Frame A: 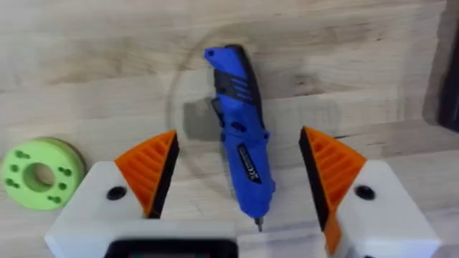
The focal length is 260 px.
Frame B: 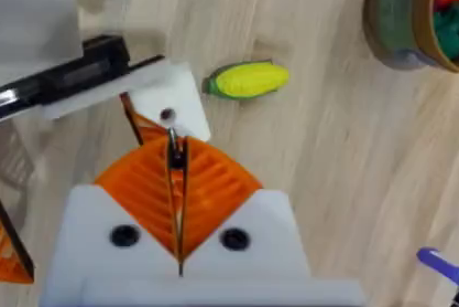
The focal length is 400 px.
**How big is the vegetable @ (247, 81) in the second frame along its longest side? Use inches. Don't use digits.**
four inches

